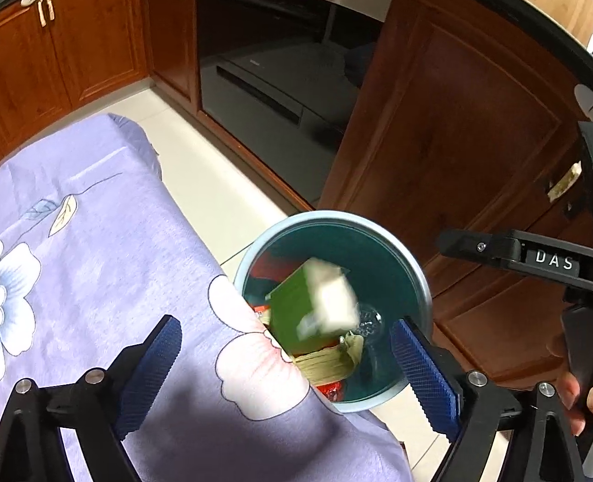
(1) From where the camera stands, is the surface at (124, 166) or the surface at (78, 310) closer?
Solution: surface at (78, 310)
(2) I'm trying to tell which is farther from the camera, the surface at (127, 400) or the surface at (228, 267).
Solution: surface at (228, 267)
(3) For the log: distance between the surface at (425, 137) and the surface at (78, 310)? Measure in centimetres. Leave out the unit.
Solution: 51.5
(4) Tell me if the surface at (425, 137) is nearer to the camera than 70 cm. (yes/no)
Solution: yes
